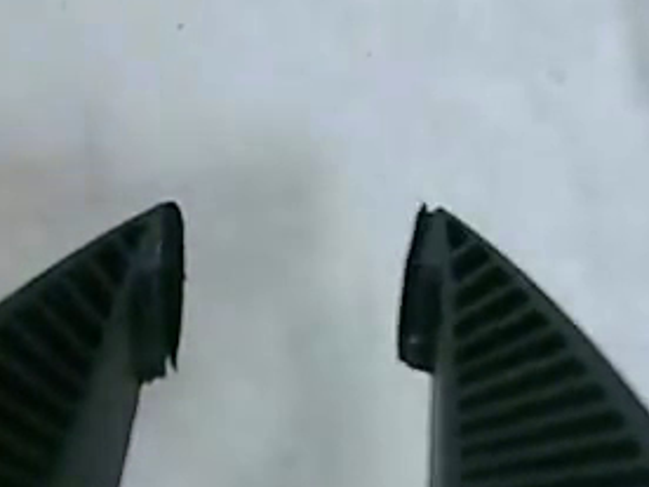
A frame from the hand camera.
Measured from the camera, the closer of pixel (71, 368) and pixel (163, 321) is pixel (71, 368).
Measured from the camera, the closer of pixel (64, 384) and pixel (290, 187) is pixel (64, 384).
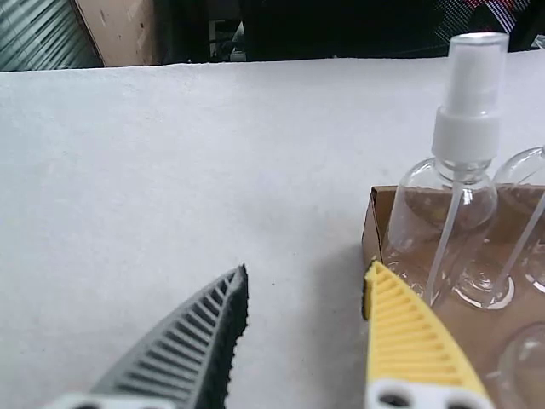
Measured from the camera, the closer of pixel (168, 137) and pixel (39, 350) is pixel (39, 350).
Measured from the camera, the closer of pixel (60, 150) and pixel (258, 25) is pixel (60, 150).
